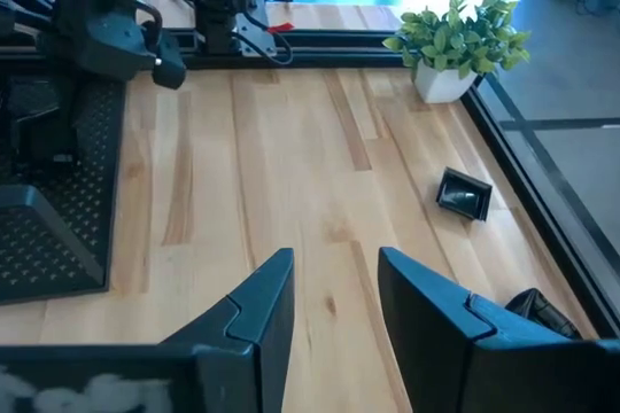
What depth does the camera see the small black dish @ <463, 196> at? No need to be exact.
Roughly 46 cm.
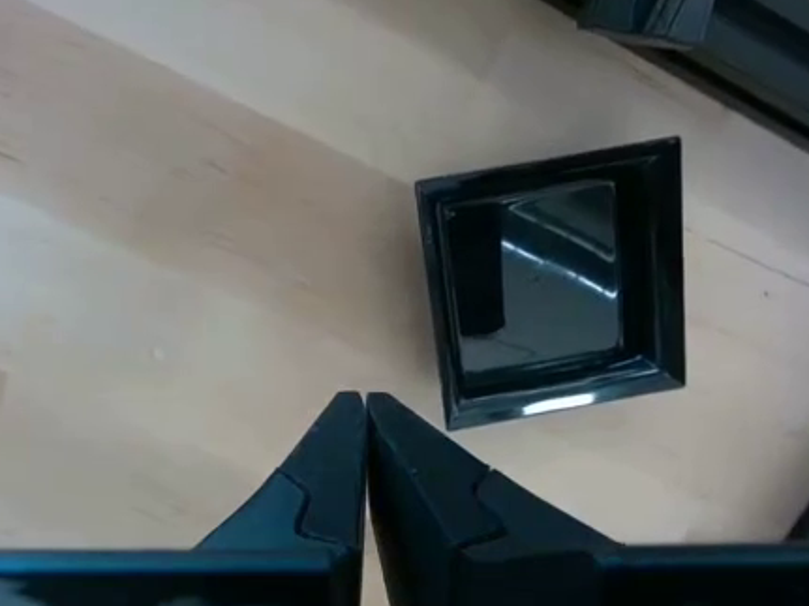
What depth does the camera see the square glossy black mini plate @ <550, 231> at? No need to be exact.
Roughly 16 cm.
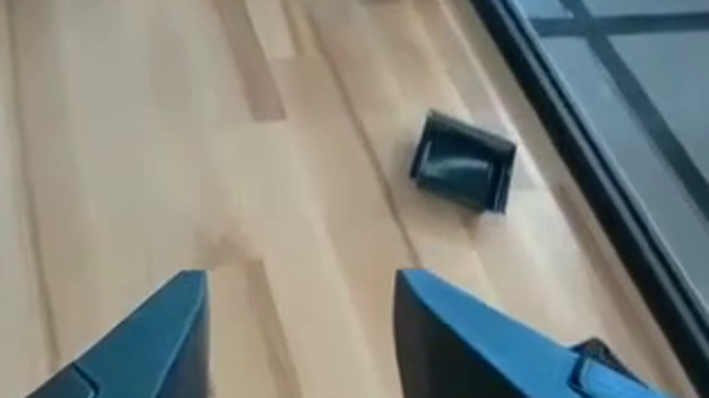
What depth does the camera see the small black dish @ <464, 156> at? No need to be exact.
Roughly 47 cm.
